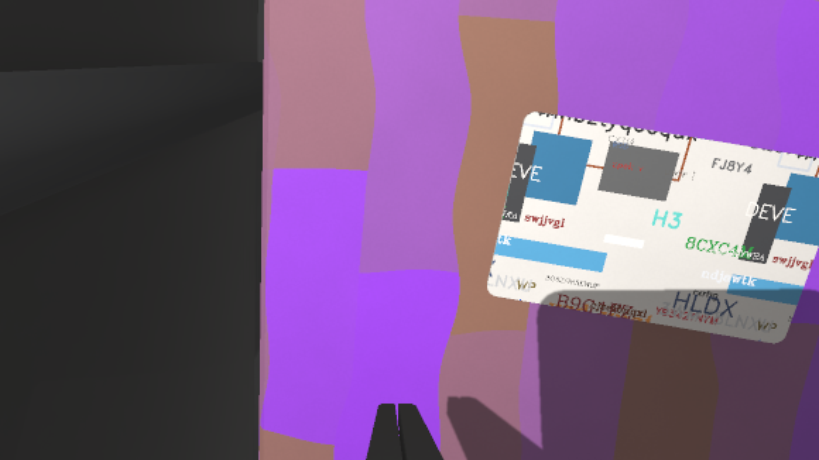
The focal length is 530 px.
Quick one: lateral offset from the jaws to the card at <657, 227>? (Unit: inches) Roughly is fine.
right: 3 in
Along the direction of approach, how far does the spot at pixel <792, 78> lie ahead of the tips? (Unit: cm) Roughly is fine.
4 cm
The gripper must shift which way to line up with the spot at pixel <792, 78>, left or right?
right
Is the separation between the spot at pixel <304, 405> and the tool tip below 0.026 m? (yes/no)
no
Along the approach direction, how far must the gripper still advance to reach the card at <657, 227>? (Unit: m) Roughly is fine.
0.04 m
